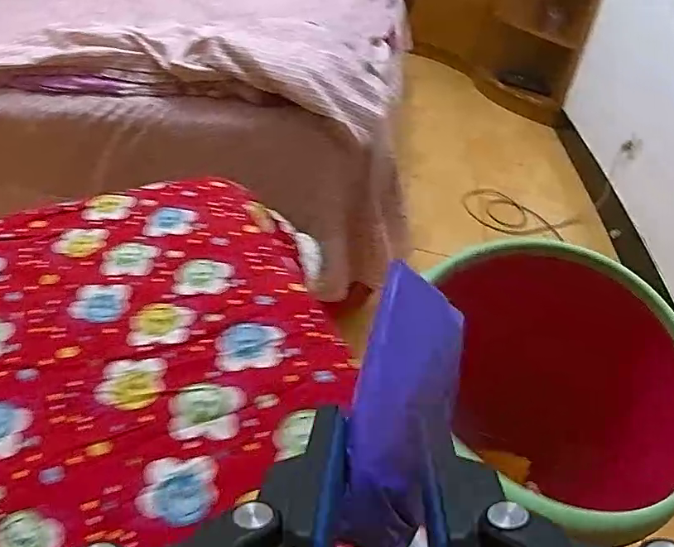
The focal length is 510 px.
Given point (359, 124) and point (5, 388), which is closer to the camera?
point (5, 388)

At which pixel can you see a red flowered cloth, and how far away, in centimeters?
(79, 338), 28.8 centimeters

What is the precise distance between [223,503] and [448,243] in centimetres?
126.5

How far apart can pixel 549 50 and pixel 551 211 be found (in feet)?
3.96

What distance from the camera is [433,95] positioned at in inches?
94.17

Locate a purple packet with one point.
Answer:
[413, 354]

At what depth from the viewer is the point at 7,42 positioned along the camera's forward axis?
2.943 ft

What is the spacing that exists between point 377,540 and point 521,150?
7.134 feet

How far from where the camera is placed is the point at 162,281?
33.7cm

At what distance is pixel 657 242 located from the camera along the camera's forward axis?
4.261ft

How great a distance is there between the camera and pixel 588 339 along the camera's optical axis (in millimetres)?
401

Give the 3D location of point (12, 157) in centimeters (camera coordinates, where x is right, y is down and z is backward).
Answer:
(-66.9, -23.8, -87.2)

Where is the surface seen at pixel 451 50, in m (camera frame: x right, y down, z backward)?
(0.658, -1.335, -2.780)

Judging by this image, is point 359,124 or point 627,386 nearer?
point 627,386

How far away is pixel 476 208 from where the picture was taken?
1.59 meters

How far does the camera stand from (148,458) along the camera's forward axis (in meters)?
0.24

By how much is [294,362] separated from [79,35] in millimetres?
937

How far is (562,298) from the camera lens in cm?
39.8

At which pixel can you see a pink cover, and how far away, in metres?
(103, 40), 0.855 metres

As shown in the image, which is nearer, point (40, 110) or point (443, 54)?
point (40, 110)
